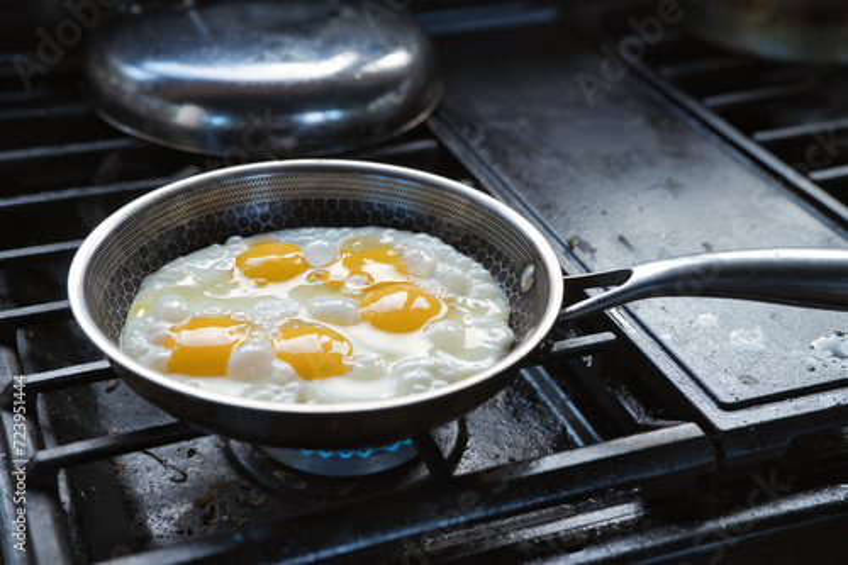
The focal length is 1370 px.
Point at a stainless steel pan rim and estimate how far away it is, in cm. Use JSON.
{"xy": [323, 411], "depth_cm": 58.8}
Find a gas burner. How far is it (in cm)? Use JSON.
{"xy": [343, 465], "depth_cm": 69.0}
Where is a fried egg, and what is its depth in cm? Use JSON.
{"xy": [321, 316], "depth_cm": 70.5}
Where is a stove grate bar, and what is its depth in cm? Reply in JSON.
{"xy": [104, 450], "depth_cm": 63.5}
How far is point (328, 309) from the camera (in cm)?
70.4
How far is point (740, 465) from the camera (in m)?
0.679
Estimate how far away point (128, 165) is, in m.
0.941
